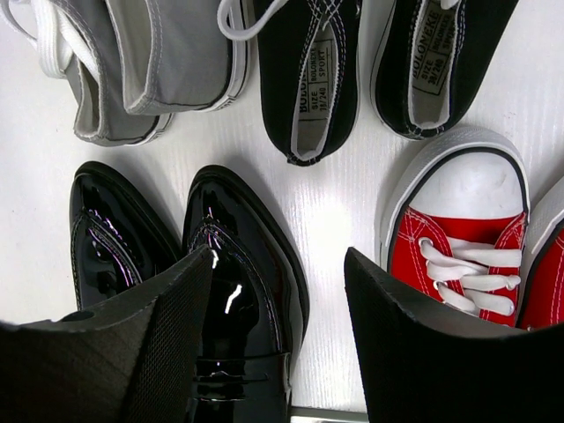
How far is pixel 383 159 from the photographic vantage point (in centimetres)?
24.7

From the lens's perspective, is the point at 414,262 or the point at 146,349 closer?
the point at 146,349

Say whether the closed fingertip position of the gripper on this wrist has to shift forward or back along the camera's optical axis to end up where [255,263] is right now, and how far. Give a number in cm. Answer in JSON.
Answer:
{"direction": "forward", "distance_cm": 9.3}

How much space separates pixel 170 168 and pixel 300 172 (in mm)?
105

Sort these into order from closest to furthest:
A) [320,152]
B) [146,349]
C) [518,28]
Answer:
[146,349]
[320,152]
[518,28]

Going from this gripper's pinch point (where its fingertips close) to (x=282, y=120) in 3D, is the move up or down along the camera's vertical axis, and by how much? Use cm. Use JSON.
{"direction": "up", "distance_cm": 7.0}

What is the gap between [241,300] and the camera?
0.24 m

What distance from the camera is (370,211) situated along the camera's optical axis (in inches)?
10.27

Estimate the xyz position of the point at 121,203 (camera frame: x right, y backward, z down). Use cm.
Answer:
(-12.1, -25.7, -0.6)

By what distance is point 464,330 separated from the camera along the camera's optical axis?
63 mm

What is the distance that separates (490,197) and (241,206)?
155 millimetres

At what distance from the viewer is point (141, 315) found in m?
0.08

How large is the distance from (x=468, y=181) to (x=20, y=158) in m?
0.35

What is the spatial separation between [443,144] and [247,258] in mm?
147

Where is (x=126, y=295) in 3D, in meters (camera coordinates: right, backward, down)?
(-0.042, -0.091, 0.022)

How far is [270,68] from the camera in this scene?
202mm

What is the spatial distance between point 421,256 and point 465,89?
0.347 feet

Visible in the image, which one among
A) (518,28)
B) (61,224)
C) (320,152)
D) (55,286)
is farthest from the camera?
(55,286)

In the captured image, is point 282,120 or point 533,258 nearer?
point 282,120

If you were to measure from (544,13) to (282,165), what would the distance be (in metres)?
0.19

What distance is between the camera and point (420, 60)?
208mm

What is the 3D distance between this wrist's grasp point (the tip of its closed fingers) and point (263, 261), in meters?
0.10

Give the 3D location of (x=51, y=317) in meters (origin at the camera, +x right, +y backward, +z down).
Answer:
(-0.239, -0.353, 0.110)

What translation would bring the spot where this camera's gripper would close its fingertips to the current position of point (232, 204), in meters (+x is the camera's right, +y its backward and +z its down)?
(-0.032, -0.086, -0.023)

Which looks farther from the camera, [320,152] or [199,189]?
[199,189]

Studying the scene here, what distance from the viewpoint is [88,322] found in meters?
0.07

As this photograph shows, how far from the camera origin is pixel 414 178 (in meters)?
0.22
